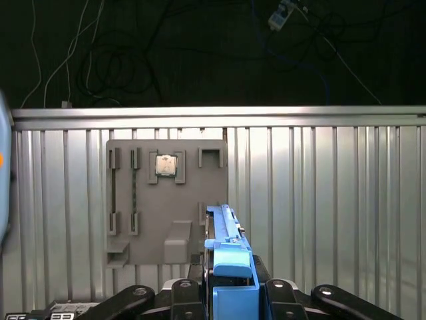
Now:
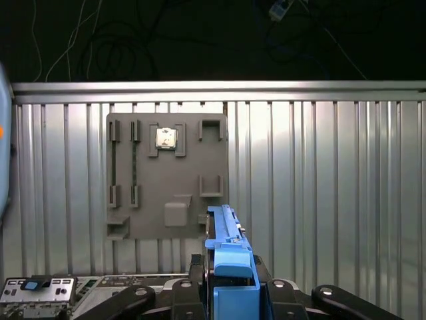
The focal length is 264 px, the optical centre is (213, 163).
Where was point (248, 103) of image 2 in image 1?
[248, 129]
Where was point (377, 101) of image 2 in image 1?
[376, 126]
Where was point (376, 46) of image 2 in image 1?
[375, 54]
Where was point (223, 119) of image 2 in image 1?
[222, 147]
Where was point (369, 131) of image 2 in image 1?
[369, 155]
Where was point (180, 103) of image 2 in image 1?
[180, 129]
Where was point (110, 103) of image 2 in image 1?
[110, 129]
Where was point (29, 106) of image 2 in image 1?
[29, 132]
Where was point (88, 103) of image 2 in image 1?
[87, 129]
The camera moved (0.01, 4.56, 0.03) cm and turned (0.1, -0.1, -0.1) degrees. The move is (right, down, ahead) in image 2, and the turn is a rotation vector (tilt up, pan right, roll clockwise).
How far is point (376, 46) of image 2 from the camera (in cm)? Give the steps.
Same point in image 1: (375, 54)
Lens distortion: small
With the camera's turn undone = (375, 54) rotated by (-0.1, 0.1, 0.1) degrees = (376, 55)
Disparity in y = 55 - 46 = 9 px, too small to triangulate
Depth by eye ≈ 129.1 cm
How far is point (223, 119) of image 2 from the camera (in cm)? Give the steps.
Same point in image 1: (222, 147)
Lens distortion: small
With the camera's turn undone = (222, 147) rotated by (-0.1, 0.1, 0.1) degrees = (222, 147)
Disparity in y = 147 - 119 = 28 px
Pixels from centre = 147 - 163 = -16 px
Depth = (focal length · move down - pixels from centre · move ahead) / disparity = (264 · 4.56 - (-16) · 0.03) / 28 = (1203.84 - (-0.48)) / 28 = 1204.32 / 28 = 43.0 cm
